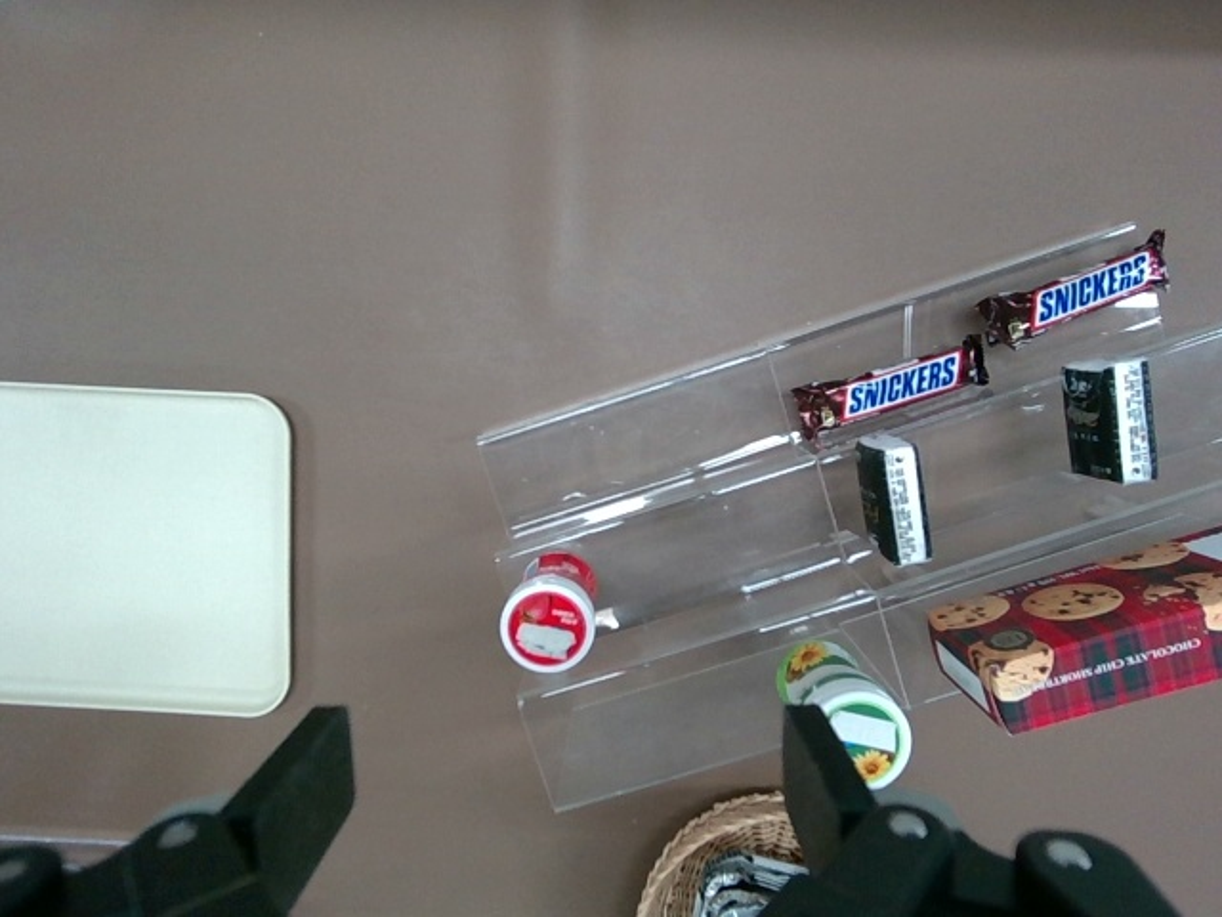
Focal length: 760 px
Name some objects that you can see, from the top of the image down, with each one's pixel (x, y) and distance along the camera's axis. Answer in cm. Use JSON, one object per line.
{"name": "chocolate candy bar", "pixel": [823, 405], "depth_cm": 50.5}
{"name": "small black box", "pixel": [1108, 411], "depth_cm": 42.9}
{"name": "small black box", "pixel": [888, 469], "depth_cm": 43.9}
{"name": "clear plastic organizer", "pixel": [718, 539], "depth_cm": 58.9}
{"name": "red white bottle", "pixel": [548, 621], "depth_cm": 43.1}
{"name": "wicker basket", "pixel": [758, 824], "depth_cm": 60.3}

